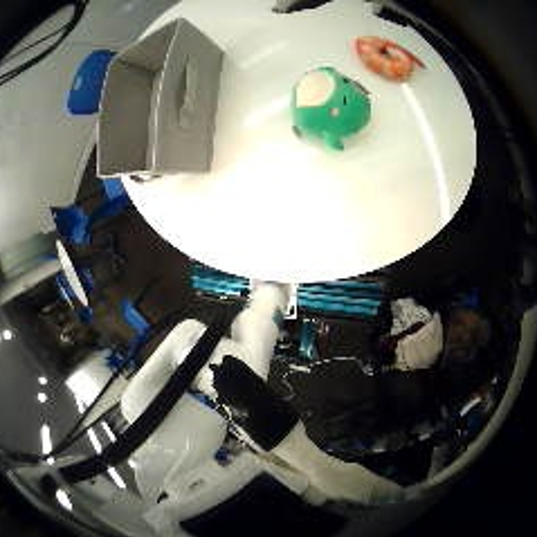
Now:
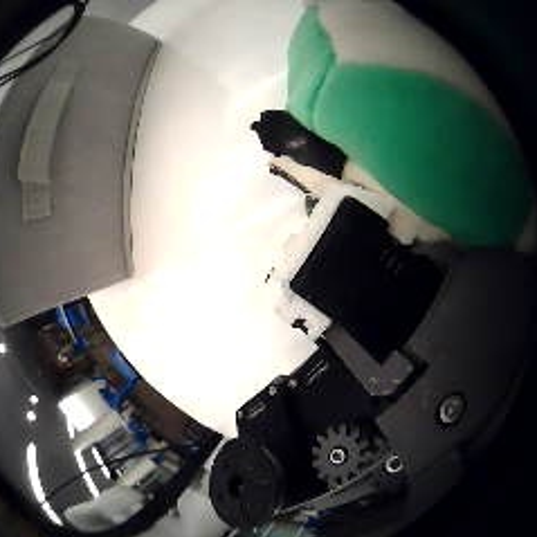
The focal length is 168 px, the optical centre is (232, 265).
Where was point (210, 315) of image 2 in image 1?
[258, 175]
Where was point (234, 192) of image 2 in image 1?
[270, 129]
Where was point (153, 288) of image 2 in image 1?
[226, 173]
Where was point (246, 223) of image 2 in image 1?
[274, 138]
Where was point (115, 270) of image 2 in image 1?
[205, 164]
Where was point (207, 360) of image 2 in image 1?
[254, 203]
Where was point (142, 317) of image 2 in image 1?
[211, 196]
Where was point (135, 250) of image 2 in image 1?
[215, 156]
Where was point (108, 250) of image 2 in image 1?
[204, 153]
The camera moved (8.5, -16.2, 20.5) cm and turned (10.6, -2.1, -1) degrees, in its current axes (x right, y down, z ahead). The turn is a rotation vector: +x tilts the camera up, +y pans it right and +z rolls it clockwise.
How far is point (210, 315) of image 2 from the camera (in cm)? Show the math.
Same point in image 1: (258, 175)
Lens distortion: too large to triangulate
Depth by eye ≈ 13.6 cm
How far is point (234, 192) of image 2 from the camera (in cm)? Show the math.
Same point in image 1: (270, 129)
Lens distortion: too large to triangulate
Depth by eye ≈ 10.0 cm
